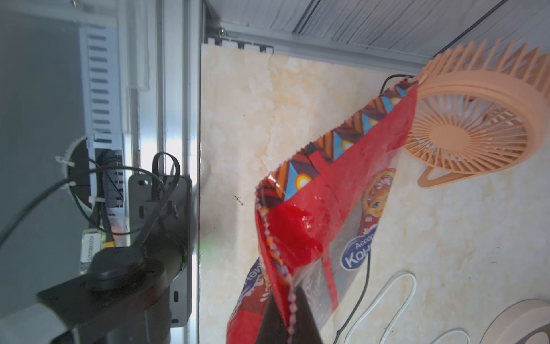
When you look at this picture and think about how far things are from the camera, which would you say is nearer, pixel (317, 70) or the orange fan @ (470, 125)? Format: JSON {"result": "orange fan @ (470, 125)"}
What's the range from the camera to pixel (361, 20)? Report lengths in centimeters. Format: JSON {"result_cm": 23.9}
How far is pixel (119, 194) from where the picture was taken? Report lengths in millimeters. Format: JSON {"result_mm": 230}
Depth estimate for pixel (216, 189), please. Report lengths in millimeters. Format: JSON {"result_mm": 264}
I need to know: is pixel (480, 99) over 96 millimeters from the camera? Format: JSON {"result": true}
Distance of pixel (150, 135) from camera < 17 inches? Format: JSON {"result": true}
